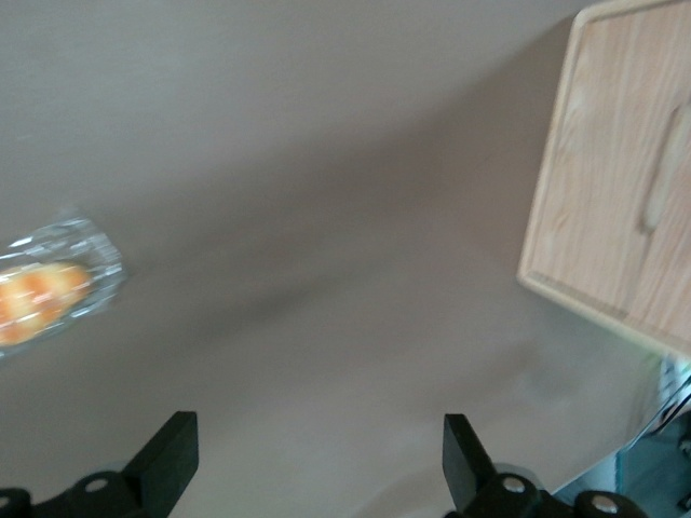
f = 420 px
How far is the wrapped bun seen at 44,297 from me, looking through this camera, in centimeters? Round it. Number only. 36
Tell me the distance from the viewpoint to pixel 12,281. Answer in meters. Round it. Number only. 0.36
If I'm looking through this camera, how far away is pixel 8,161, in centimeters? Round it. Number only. 34
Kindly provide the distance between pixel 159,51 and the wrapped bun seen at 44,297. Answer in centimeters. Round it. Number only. 23
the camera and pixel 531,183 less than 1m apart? Yes
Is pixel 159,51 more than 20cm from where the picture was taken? Yes
